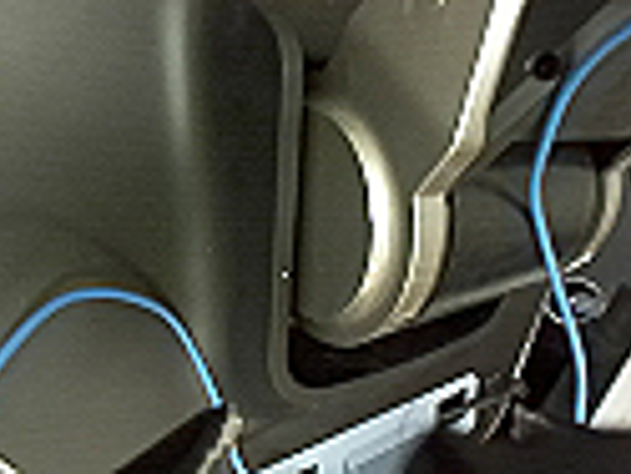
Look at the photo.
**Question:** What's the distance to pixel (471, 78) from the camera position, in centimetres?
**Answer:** About 15.1cm.

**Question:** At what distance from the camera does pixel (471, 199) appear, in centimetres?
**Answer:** Maybe 18.1cm.

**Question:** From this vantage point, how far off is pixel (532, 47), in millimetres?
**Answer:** Roughly 145mm.

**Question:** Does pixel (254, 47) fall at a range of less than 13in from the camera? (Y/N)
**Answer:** Y

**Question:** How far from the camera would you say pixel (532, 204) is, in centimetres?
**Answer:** It's roughly 19.5cm from the lens.

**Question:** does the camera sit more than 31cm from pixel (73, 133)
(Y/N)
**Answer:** N

